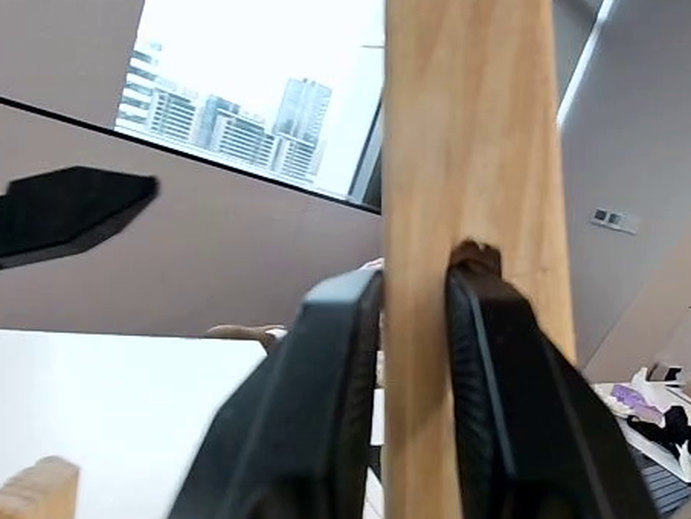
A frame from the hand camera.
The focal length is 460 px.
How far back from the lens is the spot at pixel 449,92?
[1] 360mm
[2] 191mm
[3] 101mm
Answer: 3
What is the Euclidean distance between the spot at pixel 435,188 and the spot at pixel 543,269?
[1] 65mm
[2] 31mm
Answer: 2
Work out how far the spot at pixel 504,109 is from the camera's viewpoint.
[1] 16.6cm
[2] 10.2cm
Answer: 2
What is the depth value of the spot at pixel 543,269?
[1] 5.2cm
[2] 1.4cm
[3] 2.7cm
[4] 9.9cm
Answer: 4
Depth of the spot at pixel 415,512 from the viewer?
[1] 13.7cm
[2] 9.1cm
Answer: 2
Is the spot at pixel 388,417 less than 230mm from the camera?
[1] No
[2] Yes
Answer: 2
